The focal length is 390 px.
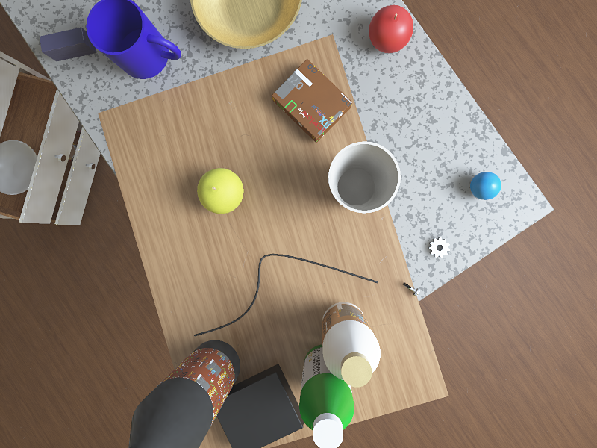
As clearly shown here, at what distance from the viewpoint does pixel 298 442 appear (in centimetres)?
151.3

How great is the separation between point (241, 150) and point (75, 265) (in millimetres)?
1299

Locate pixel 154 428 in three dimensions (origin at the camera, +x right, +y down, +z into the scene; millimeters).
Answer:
(-133, 188, 360)

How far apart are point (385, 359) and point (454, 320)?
104.1 cm

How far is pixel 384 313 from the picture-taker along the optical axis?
57.5cm

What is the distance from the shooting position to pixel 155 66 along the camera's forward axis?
1.906ft

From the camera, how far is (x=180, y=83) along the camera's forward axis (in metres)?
0.598

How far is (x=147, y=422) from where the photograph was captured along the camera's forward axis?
0.366m

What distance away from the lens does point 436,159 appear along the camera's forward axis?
1.890 feet

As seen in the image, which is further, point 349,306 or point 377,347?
point 349,306

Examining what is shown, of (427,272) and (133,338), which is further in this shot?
(133,338)

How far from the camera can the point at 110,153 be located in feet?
1.969

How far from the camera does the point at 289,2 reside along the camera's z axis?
57.6cm

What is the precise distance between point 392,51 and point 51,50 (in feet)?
1.633

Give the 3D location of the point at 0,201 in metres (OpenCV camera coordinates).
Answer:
(-1.075, -0.082, 1.413)

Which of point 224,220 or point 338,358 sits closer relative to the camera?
point 338,358

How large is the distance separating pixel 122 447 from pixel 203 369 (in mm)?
1413
